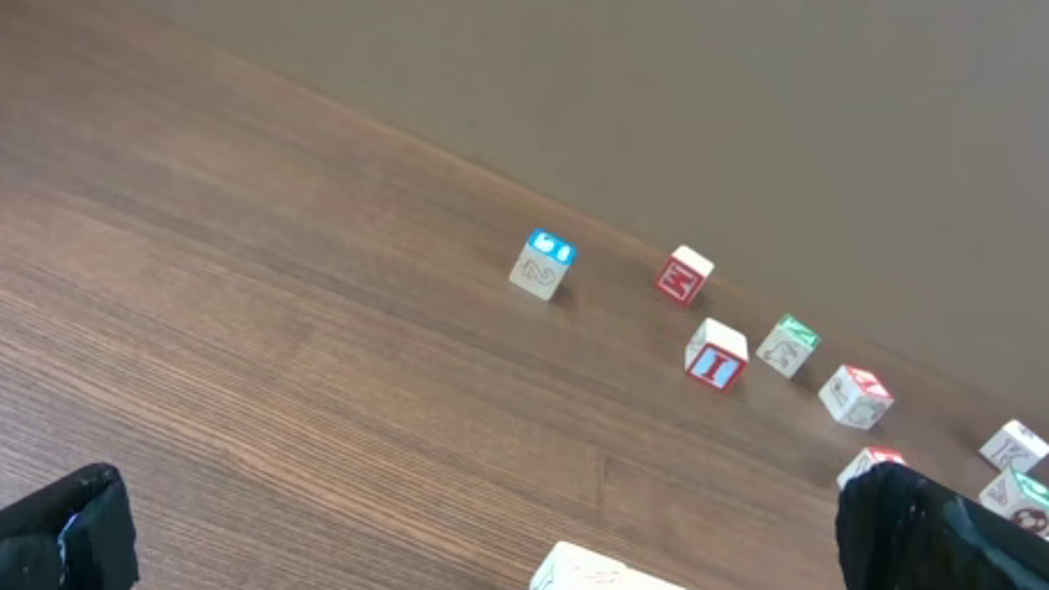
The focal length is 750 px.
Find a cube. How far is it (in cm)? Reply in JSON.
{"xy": [854, 395], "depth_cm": 51.1}
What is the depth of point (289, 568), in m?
0.268
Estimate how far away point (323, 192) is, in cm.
49.3
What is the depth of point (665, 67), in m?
0.573
